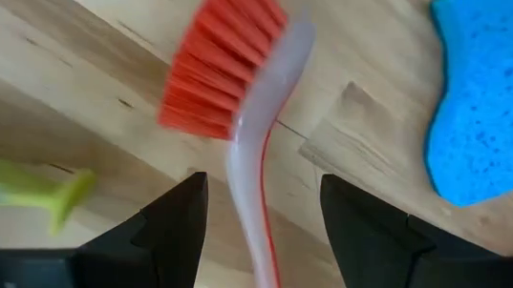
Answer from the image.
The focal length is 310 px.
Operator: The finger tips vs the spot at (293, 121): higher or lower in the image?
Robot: Lower
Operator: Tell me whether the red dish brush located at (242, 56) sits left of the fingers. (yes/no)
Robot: Yes
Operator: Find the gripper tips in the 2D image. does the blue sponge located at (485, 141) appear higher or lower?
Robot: Higher
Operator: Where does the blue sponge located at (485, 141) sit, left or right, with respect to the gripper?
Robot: Right
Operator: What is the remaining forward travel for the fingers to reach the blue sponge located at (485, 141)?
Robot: 4.6 centimetres
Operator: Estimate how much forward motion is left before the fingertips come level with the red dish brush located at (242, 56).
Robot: 1.9 centimetres
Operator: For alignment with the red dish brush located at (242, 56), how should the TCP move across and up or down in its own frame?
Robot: Left by 1.0 centimetres, then up by 4.4 centimetres
